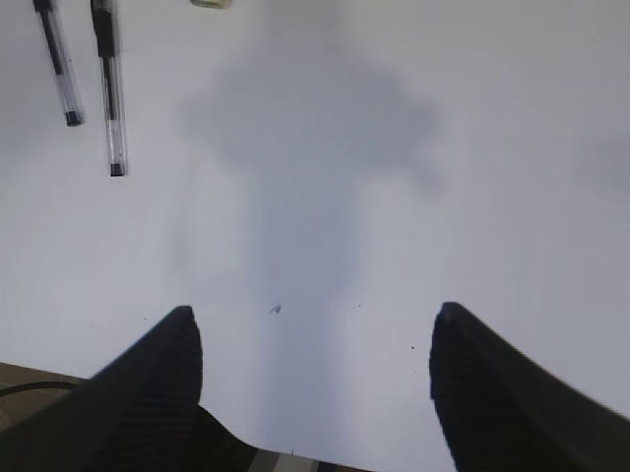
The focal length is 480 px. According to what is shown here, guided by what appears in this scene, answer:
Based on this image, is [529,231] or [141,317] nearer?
[529,231]

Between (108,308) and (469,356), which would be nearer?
(469,356)

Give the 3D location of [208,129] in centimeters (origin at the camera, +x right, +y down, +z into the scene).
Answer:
(-7.5, -6.1, 33.3)

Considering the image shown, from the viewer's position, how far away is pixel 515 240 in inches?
12.32

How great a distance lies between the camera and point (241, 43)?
1.079 ft

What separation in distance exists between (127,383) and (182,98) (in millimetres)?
281

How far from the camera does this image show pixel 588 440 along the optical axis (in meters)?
0.065

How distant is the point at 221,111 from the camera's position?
331 millimetres

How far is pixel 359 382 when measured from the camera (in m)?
0.326

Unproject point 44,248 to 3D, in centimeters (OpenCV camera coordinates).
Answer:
(-19.4, 2.2, 34.8)

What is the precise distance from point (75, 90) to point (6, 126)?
0.191 ft

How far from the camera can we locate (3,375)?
353 millimetres

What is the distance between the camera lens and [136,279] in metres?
0.341

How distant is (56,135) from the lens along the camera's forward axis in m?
0.345

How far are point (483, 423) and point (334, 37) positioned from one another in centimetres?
28.3

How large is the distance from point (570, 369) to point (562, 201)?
0.108 metres

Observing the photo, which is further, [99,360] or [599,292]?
[99,360]
